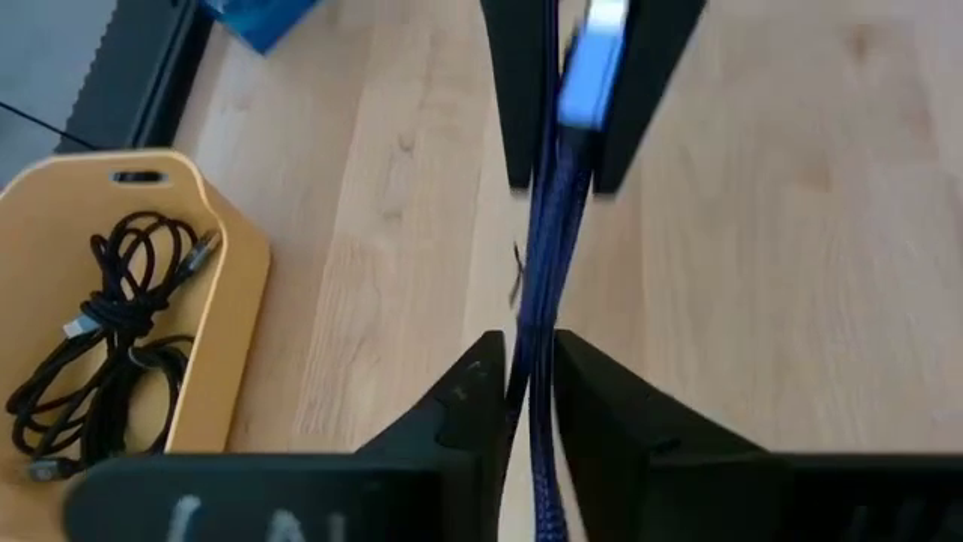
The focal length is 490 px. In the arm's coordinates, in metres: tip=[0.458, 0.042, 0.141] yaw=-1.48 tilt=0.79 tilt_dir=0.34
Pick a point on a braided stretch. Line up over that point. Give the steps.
Braided stretch: at (531, 324)
Going straight down, the gripper lands at: (530, 360)
Offset right in the picture ≈ 0.002 m
Offset up in the picture ≈ 0.004 m
Picture right, in the arm's axes = (cos(yaw), sin(yaw)) = (cos(-1.48), sin(-1.48)) = (0.091, -0.996)
Picture up, in the arm's axes = (-sin(yaw), cos(yaw)) = (0.996, 0.091)
Move = offset right × picture right + offset up × picture up = 0.002 × (0.091, -0.996) + 0.004 × (0.996, 0.091) = (0.004, -0.002) m
Goal = tip + move = (0.458, 0.042) + (0.004, -0.002) = (0.462, 0.040) m
Distance to move = √(0.004² + (-0.002)²) = 0.004 m
Lined up before moving (within 0.02 m)? 0.004 < 0.02, so yes
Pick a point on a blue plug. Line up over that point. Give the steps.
Blue plug: at (590, 68)
Going straight down, the gripper lands at: (530, 360)
Offset right in the picture ≈ 0.019 m
Offset up in the picture ≈ 0.044 m
Picture right, in the arm's axes = (cos(yaw), sin(yaw)) = (cos(-1.48), sin(-1.48)) = (0.091, -0.996)
Picture up, in the arm's axes = (-sin(yaw), cos(yaw)) = (0.996, 0.091)
Move = offset right × picture right + offset up × picture up = 0.019 × (0.091, -0.996) + 0.044 × (0.996, 0.091) = (0.046, -0.015) m
Goal = tip + move = (0.458, 0.042) + (0.046, -0.015) = (0.504, 0.027) m
Distance to move = √(0.046² + (-0.015)²) = 0.048 m
Lined up before moving (within 0.02 m)? 0.048 ≥ 0.02, so no
